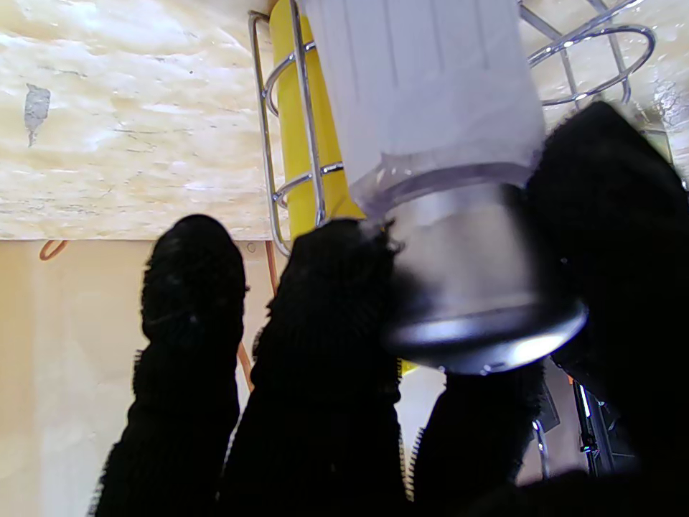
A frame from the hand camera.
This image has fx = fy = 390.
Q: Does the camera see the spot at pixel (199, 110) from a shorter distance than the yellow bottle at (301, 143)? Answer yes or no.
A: no
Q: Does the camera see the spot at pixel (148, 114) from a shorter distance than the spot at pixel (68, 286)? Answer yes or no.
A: yes
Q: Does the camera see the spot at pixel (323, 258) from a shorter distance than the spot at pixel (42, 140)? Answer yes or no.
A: yes
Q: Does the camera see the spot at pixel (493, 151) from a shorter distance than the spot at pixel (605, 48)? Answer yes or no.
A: yes
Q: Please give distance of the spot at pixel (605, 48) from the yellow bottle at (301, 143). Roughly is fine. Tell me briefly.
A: Close to 19 centimeters.
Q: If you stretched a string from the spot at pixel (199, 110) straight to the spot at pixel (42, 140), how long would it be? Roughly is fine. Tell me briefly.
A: Best guess: 9 centimeters.
